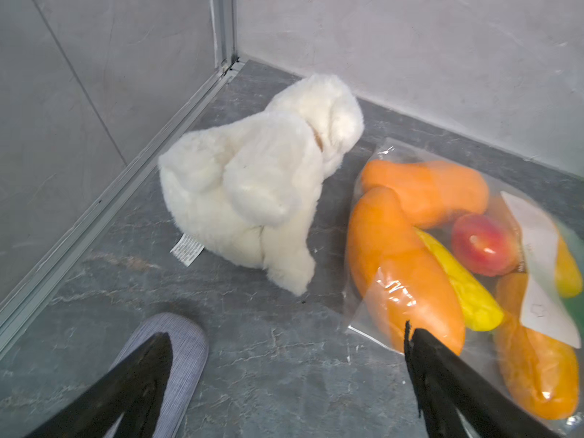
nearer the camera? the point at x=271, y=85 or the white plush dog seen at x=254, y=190 white plush dog seen at x=254, y=190
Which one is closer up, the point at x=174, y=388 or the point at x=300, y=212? point at x=174, y=388
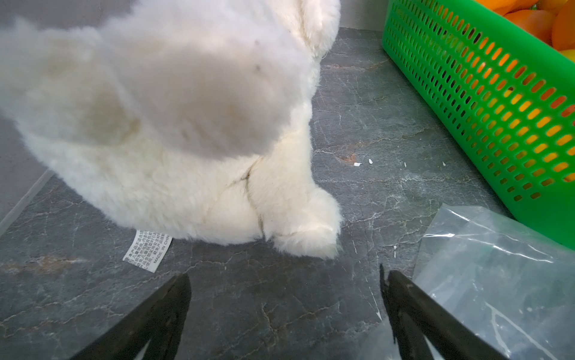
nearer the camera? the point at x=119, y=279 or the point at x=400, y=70 point at x=119, y=279
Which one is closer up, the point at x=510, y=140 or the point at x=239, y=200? point at x=239, y=200
